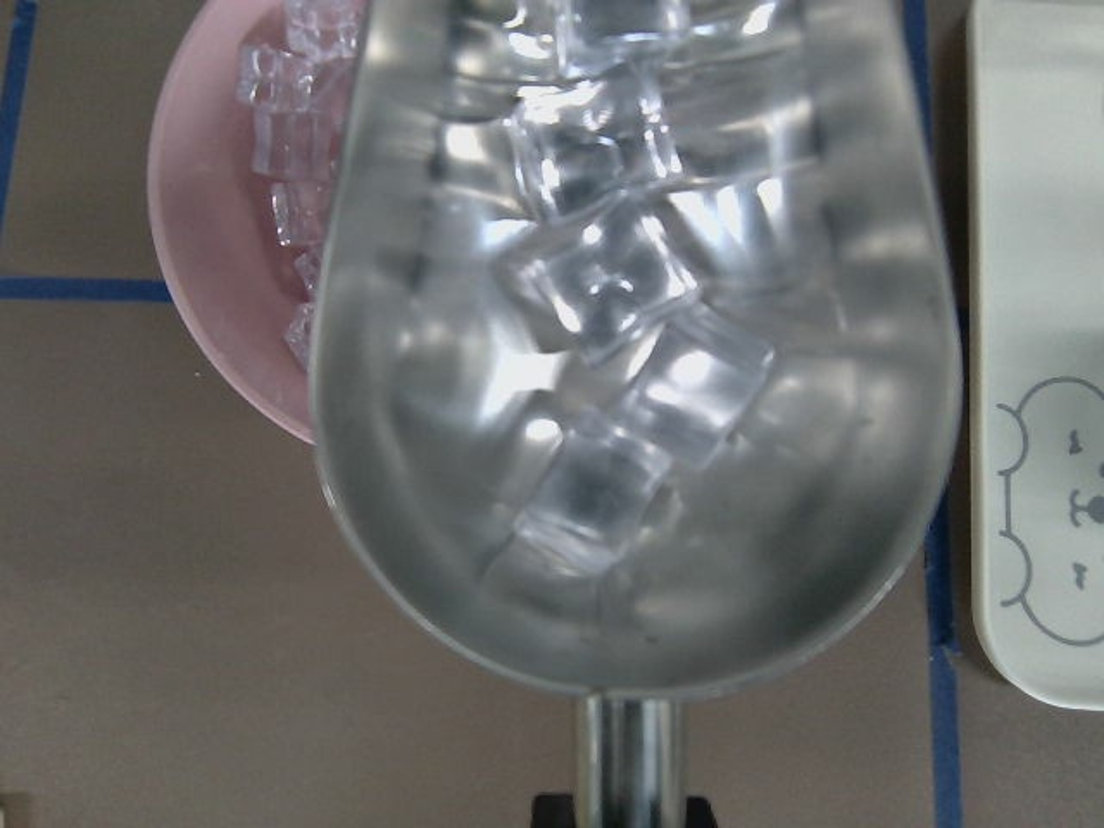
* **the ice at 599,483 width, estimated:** 0.020 metres
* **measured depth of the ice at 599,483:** 0.148 metres
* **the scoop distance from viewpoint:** 0.156 metres
